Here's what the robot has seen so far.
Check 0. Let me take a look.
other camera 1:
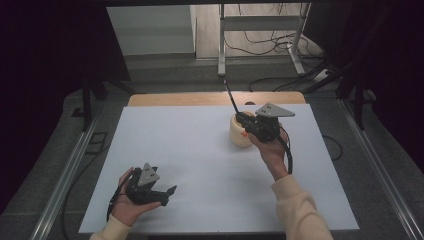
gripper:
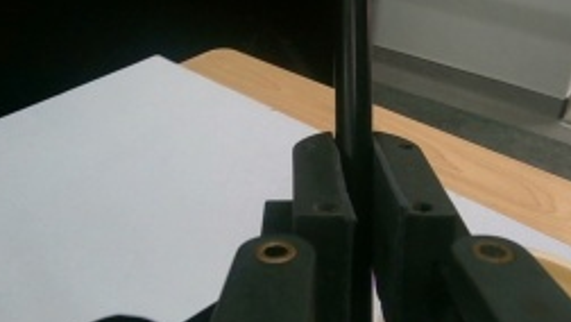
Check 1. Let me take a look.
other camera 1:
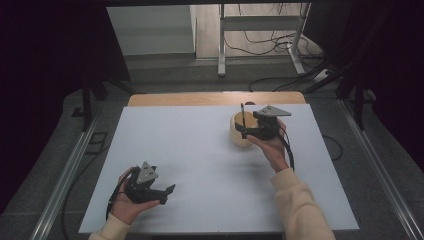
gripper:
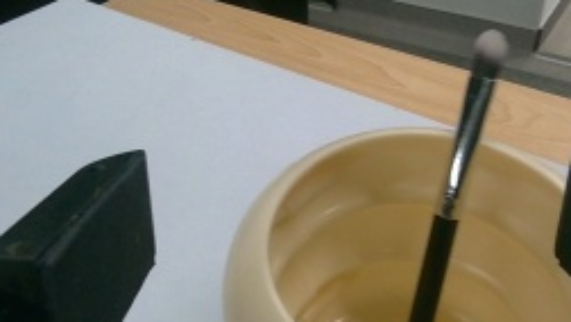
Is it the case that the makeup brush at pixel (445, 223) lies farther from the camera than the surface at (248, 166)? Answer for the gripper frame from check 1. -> No
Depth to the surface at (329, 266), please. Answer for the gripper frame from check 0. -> 0.077m
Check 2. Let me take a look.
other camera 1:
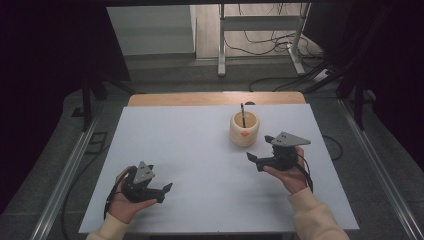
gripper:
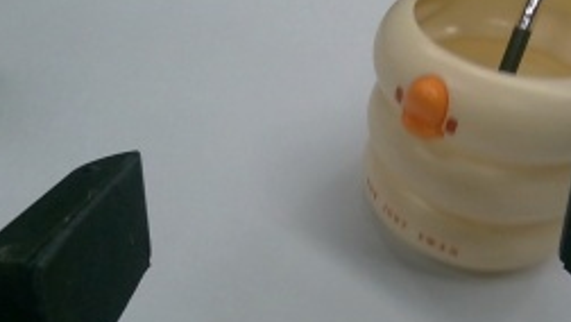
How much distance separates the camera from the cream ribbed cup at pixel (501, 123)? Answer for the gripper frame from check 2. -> 0.156m
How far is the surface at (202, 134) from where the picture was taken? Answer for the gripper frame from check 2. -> 0.288m
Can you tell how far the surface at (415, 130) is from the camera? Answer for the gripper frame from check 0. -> 0.481m
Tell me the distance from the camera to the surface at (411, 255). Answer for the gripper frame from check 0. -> 0.075m
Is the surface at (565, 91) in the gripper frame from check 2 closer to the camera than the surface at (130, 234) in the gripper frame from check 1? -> No
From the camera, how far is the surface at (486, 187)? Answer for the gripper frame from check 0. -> 0.407m
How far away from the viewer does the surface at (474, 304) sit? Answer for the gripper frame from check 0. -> 0.061m
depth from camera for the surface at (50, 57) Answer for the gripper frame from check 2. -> 0.353m
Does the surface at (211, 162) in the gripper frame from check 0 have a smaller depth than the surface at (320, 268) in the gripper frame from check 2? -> No
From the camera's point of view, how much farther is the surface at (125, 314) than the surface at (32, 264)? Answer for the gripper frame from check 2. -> 0.149m
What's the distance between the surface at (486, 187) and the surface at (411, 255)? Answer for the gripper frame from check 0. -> 0.364m
